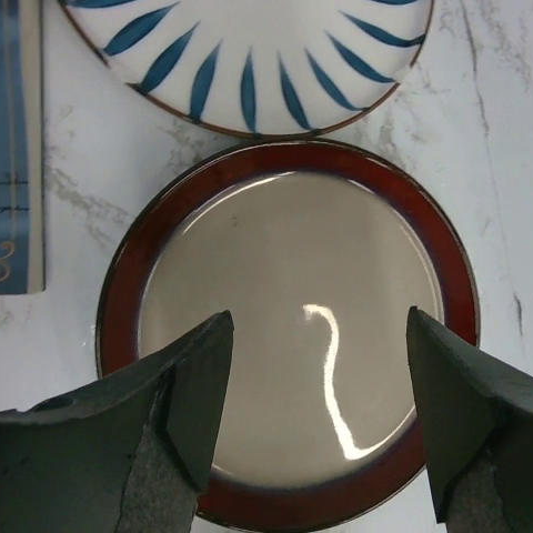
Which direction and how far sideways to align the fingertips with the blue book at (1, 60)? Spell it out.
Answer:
left: five inches
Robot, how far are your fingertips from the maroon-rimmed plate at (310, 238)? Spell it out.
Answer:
four inches
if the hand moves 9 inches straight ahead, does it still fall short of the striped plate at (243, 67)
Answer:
nope
